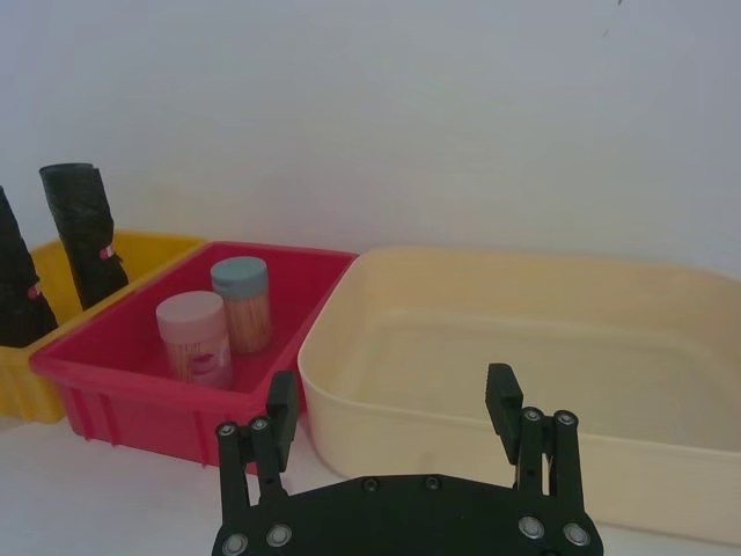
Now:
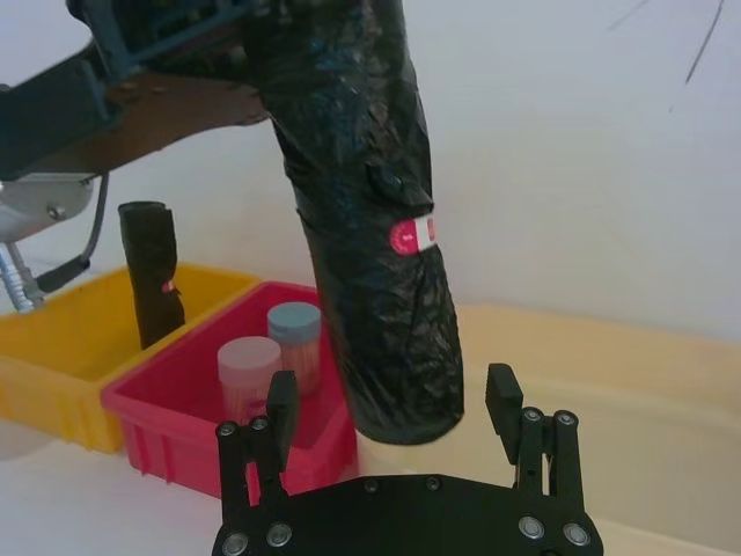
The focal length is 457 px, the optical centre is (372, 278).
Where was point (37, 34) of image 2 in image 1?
out of view
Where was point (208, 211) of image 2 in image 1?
[147, 174]
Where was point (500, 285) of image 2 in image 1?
[450, 230]
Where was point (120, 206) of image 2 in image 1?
[42, 169]
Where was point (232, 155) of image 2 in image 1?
[165, 112]
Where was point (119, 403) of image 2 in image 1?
[53, 367]
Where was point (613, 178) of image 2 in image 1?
[553, 112]
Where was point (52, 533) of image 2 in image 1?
out of view
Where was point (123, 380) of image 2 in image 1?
[56, 344]
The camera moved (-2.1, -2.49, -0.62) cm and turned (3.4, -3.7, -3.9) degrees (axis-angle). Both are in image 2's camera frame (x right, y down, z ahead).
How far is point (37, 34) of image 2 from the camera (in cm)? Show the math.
Match in image 1: out of view, so can't triangulate
Depth ≈ 59.2 cm
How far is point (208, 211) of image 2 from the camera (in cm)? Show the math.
Match in image 1: (147, 174)
Lens distortion: small
Without the rotation = (147, 174) rotated by (-3.4, 3.7, 3.9) degrees = (191, 191)
Parallax in y = 191 − 211 = -20 px
Pixels from centre = 191 − 278 = -87 px
Depth = (focal length × move down − pixels from centre × move ahead) / parallax = (457 × (-2.49) − (-87) × (-0.62)) / (-20) = (-1137.93 − 53.94) / (-20) = -1191.87 / (-20) = 59.6 cm
